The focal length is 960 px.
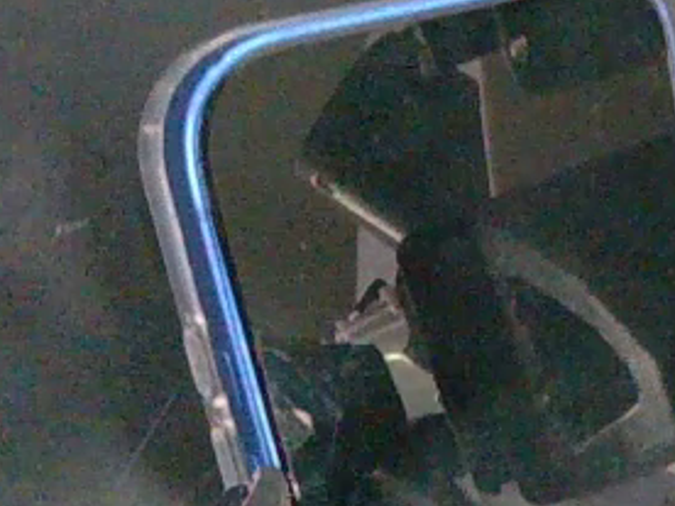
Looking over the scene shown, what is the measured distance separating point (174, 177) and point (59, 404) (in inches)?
1.30

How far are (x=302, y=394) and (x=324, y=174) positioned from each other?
0.02 m

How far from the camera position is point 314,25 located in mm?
106

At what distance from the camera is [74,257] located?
0.12m

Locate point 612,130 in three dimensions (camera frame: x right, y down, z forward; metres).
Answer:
(0.036, -0.016, 0.121)

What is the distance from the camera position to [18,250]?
11.5 cm

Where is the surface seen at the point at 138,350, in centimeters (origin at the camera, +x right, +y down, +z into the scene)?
(-2.3, 1.1, 12.0)

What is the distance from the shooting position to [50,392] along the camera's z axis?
0.12 metres

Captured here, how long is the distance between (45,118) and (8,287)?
0.02 meters

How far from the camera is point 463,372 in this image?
117 millimetres

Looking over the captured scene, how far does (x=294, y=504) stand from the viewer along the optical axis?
0.361ft

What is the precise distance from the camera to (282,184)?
0.11 metres

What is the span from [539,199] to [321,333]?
0.03m

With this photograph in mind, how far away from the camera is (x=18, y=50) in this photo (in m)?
0.11

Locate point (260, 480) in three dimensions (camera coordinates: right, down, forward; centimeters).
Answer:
(-0.7, 2.2, 9.5)

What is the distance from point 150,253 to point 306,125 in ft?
0.09

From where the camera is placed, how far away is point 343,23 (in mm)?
107
